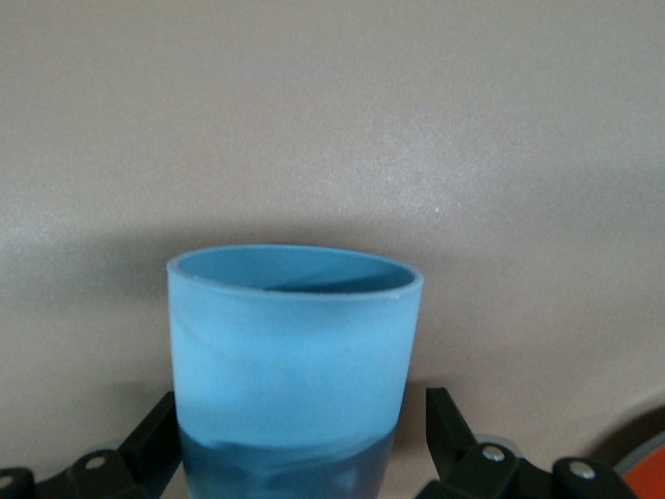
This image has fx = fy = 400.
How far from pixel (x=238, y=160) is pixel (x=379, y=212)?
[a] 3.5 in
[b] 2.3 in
b
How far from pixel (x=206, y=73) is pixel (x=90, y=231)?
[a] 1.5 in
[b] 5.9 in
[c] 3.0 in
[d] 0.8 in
c
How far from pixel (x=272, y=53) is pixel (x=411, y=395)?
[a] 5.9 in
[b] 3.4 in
a
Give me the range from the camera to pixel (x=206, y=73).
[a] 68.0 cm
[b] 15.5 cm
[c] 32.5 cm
b
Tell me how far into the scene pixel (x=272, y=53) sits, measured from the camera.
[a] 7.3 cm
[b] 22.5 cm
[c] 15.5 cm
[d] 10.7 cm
c
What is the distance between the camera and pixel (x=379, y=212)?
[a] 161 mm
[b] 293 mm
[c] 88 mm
a
